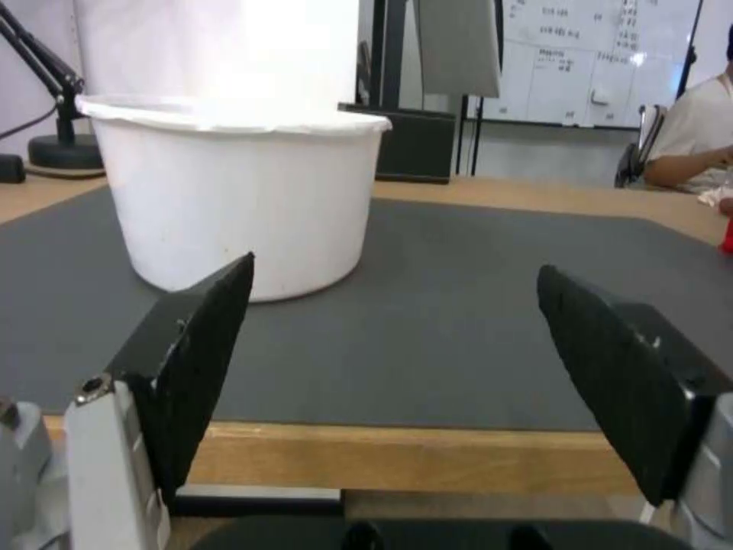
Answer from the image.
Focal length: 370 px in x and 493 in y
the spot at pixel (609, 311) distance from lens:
98 mm
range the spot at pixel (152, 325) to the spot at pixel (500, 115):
3148 mm
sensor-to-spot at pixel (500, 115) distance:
2896 mm
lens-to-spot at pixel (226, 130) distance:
204 mm
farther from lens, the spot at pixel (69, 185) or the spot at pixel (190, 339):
the spot at pixel (69, 185)
